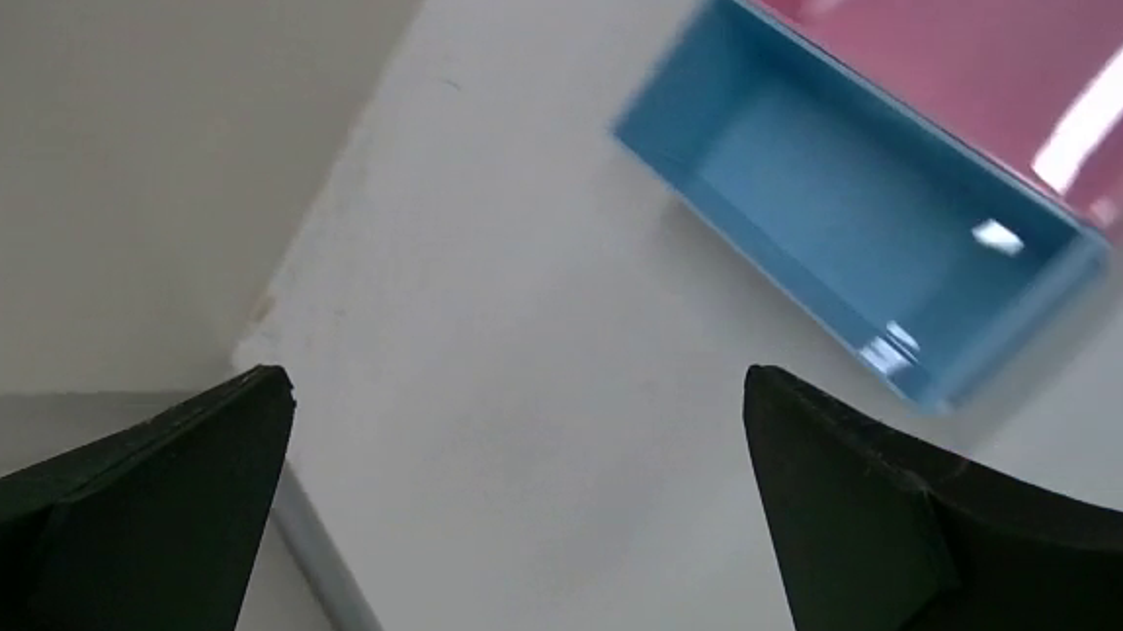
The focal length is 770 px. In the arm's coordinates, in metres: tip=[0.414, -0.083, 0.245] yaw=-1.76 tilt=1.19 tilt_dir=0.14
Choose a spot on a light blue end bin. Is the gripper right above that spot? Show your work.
Light blue end bin: at (915, 249)
Where the gripper would land: (866, 410)
Offset right in the image ≈ 0.026 m
Offset up in the image ≈ 0.065 m
Image right, in the arm's axes = (cos(yaw), sin(yaw)) = (cos(-1.76), sin(-1.76)) = (-0.188, -0.982)
Image up, in the arm's axes = (-sin(yaw), cos(yaw)) = (0.982, -0.188)
Move = offset right · image right + offset up · image up = 0.026 · (-0.188, -0.982) + 0.065 · (0.982, -0.188) = (0.059, -0.038) m
Target = tip + move = (0.414, -0.083) + (0.059, -0.038) = (0.473, -0.121) m
Distance to move = √(0.059² + (-0.038)²) = 0.070 m
Lined up (within 0.02 m)? 0.070 ≥ 0.02, so no
